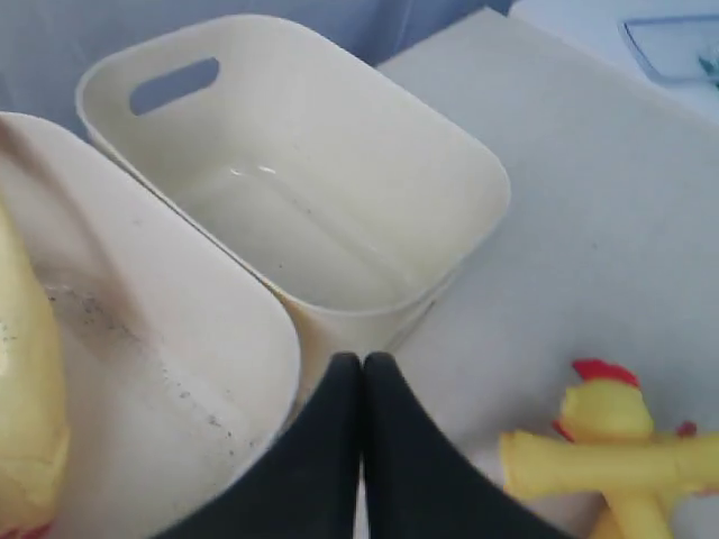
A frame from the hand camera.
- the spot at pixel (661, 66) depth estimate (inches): 29.4
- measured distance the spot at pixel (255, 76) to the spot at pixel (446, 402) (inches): 11.3
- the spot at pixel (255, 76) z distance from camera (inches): 17.1
